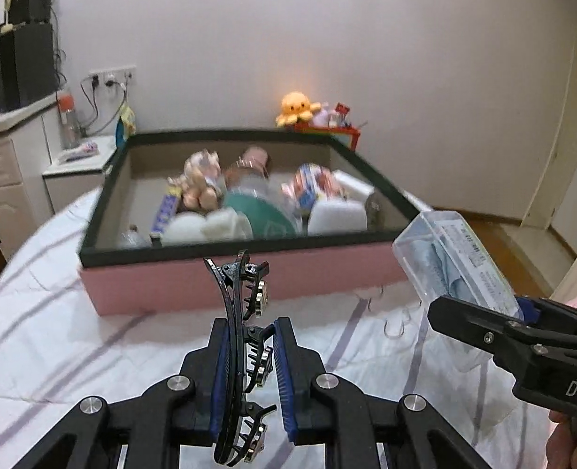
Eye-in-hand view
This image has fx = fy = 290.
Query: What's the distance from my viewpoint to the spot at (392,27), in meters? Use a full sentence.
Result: From the lens, the spot at (392,27) is about 1.190 m away.
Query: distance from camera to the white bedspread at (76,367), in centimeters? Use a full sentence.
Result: The camera is separated from the white bedspread at (76,367) by 13.2 cm.
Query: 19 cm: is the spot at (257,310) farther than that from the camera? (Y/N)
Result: N
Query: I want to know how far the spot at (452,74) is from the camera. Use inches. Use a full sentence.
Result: The spot at (452,74) has a depth from the camera of 55.1 in.
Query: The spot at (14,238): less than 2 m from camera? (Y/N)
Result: Y
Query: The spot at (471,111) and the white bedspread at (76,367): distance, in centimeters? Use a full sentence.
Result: The direct distance between the spot at (471,111) and the white bedspread at (76,367) works out to 223.2 cm.
